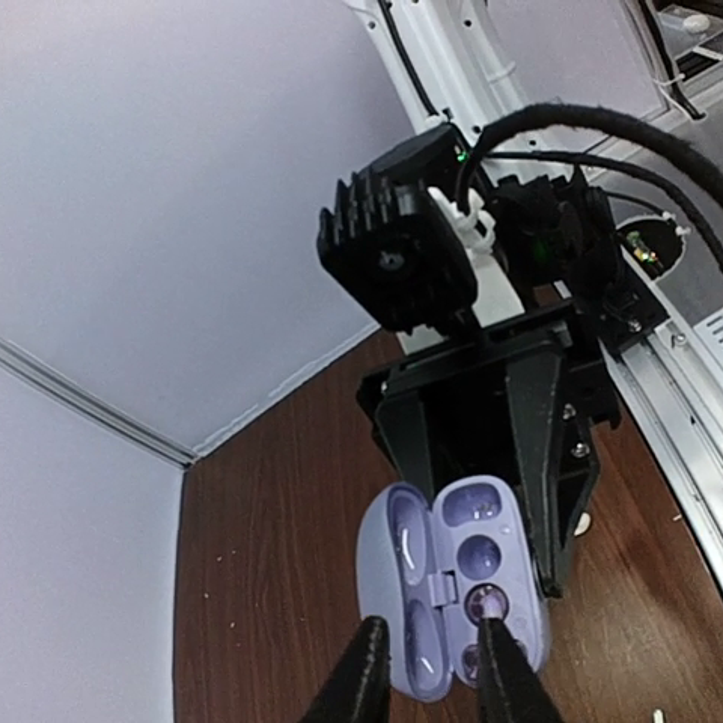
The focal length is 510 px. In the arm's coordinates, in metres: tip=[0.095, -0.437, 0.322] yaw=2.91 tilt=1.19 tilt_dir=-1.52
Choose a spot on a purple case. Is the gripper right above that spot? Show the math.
Purple case: at (442, 565)
Spot straight below the gripper: (680, 674)
Gap right in the image ≈ -0.019 m
Gap up in the image ≈ 0.028 m
Image right, in the arm's axes = (cos(yaw), sin(yaw)) = (cos(2.91), sin(2.91)) = (-0.973, 0.230)
Image up, in the arm's axes = (-sin(yaw), cos(yaw)) = (-0.230, -0.973)
Move = gap right · image right + gap up · image up = -0.019 · (-0.973, 0.230) + 0.028 · (-0.230, -0.973) = (0.012, -0.032) m
New position = tip + move = (0.095, -0.437) + (0.012, -0.032) = (0.107, -0.469) m
Distance to move = √(0.012² + (-0.032)²) = 0.034 m
Lined up (within 0.02 m)? 0.034 ≥ 0.02, so no
